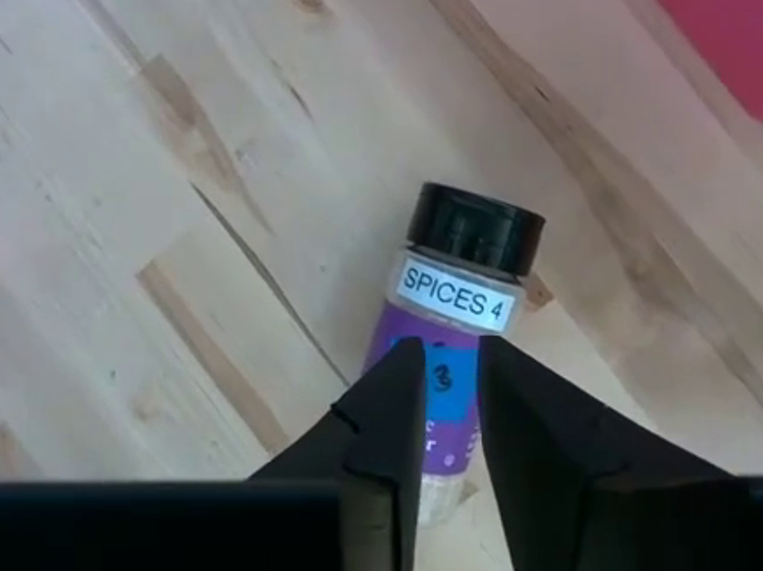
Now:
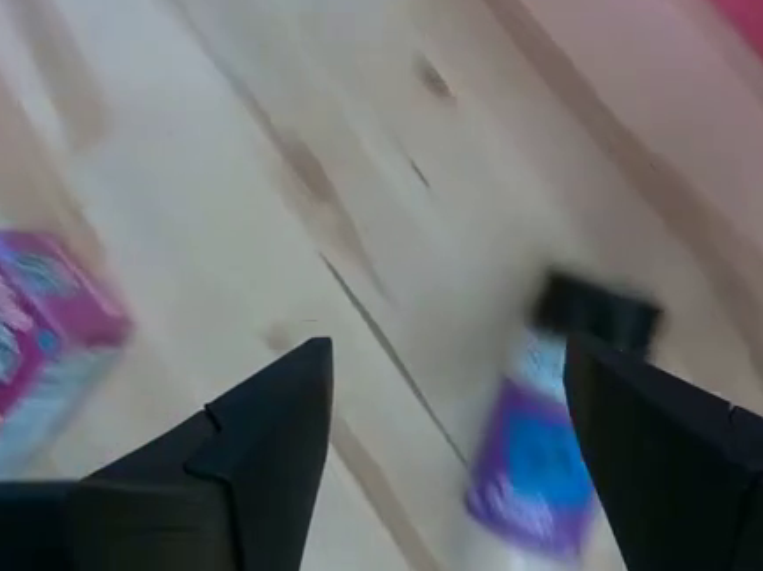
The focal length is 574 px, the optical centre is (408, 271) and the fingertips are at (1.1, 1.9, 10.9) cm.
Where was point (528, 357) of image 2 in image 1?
[408, 278]
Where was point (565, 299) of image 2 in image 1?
[445, 214]
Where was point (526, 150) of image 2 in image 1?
[406, 66]
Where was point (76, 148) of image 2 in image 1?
out of view
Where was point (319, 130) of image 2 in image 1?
[182, 47]
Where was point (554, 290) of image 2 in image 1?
[434, 205]
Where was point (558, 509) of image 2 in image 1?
[441, 428]
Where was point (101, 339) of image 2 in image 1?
out of view
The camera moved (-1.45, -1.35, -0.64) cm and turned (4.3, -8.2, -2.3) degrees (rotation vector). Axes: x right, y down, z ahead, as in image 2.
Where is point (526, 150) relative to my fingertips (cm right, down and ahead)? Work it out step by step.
Same point in image 1: (406, 66)
Lens distortion: small
With the camera's turn undone = (406, 66) rotated by (-4.3, 8.2, 2.3) degrees = (495, 113)
Shift in y = 113 - 150 = -37 px
Pixels from centre = 113 - 271 = -158 px
Depth = (focal length × move down - pixels from centre × move ahead) / shift = (574 × (-1.35) - (-158) × (-0.64)) / (-37) = (-774.9 - 101.12) / (-37) = -876.02 / (-37) = 23.7 cm
Right of the camera = (x - centre x) × depth / focal length = (526 - 408) × 23.7 / 574 = 4.9 cm
Down from the camera = (y - centre y) × depth / focal length = (150 - 271) × 23.7 / 574 = -5.0 cm
From the fingertips = (right, down, depth) - fingertips = (4.9, -5.0, 23.7) - (1.1, 1.9, 10.9) = (3.8, -6.9, 12.8) cm
Would closing now pinch that exact spot? no
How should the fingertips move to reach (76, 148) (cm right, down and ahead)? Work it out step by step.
Same point in image 1: out of view, so can't triangulate
Depth by eye ≈ 28.4 cm
Right of the camera ≈ -16.6 cm
Down from the camera ≈ -6.1 cm
From the fingertips = (right, down, depth) - fingertips = (-16.6, -6.1, 28.4) - (1.1, 1.9, 10.9) = (-17.7, -8.0, 17.5) cm
Would closing now pinch that exact spot? no
